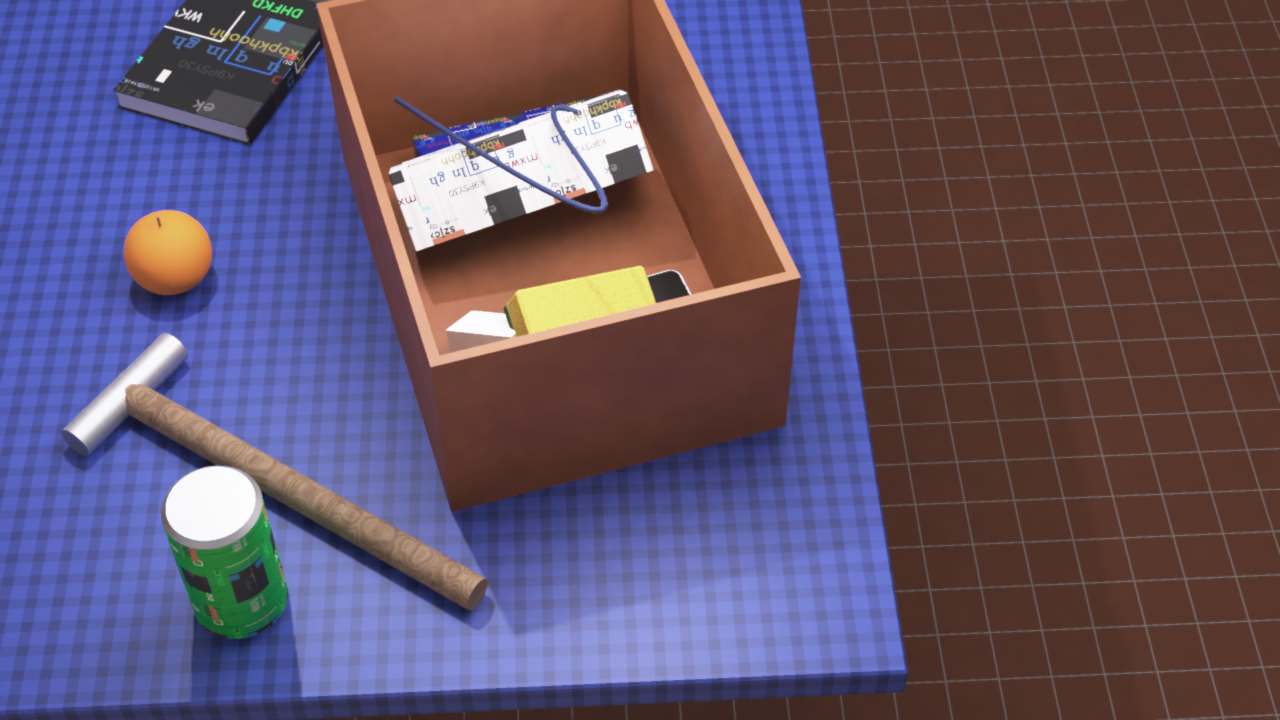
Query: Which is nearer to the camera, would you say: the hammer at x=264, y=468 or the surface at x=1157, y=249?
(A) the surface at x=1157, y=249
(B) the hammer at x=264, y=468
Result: B
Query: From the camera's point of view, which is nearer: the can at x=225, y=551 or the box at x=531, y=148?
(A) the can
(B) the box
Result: A
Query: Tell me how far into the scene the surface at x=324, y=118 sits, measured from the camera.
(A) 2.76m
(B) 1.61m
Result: B
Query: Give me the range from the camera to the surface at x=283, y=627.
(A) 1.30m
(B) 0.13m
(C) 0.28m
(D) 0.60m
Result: A
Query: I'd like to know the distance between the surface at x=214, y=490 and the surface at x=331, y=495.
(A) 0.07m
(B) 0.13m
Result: B
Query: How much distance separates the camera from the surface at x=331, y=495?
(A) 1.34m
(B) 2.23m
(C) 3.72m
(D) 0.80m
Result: A
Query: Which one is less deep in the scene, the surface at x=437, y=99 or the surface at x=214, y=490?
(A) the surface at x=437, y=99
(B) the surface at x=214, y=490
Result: B
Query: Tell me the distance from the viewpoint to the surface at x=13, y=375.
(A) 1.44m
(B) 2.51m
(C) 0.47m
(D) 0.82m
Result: A
